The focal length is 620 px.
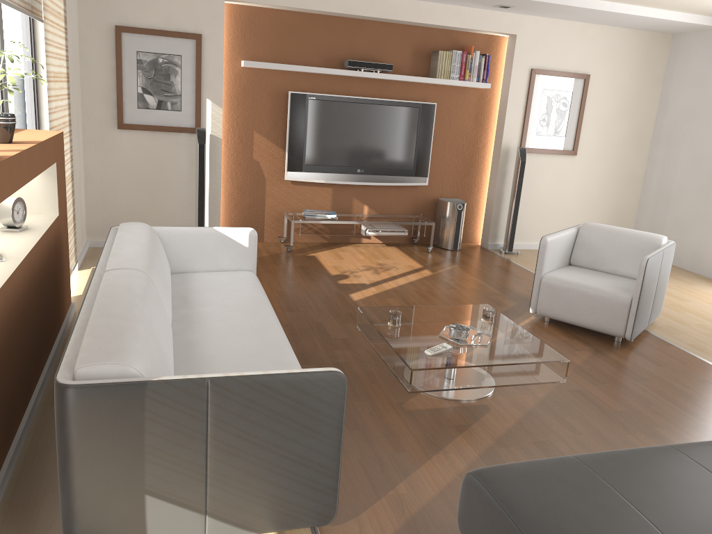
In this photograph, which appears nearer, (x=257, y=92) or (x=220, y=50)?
(x=220, y=50)

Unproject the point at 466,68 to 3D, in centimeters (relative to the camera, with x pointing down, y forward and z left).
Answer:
(-208, 646, -116)

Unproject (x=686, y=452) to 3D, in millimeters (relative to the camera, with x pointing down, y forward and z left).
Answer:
(705, 2339, -1254)

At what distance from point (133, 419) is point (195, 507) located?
393 mm

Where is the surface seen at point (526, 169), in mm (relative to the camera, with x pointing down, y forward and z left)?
(-1096, 6919, -1915)

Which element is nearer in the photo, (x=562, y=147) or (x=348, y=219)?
(x=348, y=219)

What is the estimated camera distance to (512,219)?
6.78 meters

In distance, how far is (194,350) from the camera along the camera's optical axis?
2824 millimetres

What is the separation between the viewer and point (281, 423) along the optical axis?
2053 millimetres

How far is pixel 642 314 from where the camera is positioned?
4.35 m

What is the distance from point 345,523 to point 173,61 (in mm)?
4599

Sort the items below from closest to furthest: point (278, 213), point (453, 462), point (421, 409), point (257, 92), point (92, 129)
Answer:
point (453, 462) → point (421, 409) → point (92, 129) → point (257, 92) → point (278, 213)

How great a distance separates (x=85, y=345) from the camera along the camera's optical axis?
2.01m

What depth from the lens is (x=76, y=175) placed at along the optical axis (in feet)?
16.8

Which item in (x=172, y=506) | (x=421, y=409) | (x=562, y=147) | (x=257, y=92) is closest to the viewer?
(x=172, y=506)

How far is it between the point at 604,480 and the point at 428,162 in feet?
16.3

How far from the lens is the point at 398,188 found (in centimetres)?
681

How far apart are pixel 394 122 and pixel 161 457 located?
511cm

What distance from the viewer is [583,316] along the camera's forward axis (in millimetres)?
4460

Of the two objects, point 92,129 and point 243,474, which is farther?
point 92,129

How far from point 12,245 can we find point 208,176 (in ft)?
10.1

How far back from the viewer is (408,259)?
20.7ft

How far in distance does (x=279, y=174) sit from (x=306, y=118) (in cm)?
63
